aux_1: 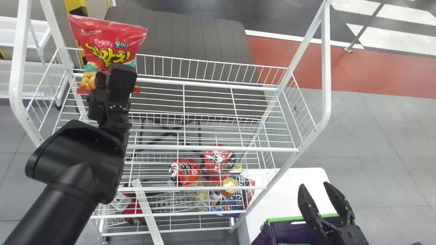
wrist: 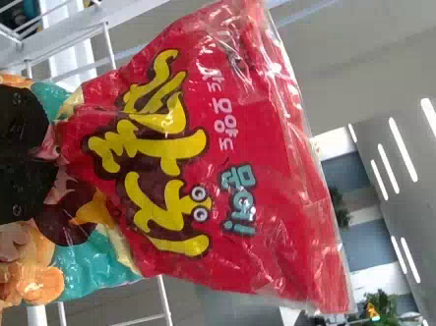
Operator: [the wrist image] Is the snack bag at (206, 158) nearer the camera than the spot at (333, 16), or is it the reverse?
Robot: the snack bag at (206, 158)
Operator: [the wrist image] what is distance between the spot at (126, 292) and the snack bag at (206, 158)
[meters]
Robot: 0.63 m
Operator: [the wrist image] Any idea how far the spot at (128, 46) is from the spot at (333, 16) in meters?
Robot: 0.76 m
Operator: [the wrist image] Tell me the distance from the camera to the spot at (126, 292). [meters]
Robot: 0.72 m
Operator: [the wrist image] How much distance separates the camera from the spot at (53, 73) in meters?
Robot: 1.16 m
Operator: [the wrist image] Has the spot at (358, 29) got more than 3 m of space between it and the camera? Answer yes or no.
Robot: no
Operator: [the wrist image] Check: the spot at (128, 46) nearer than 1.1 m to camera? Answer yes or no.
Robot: no
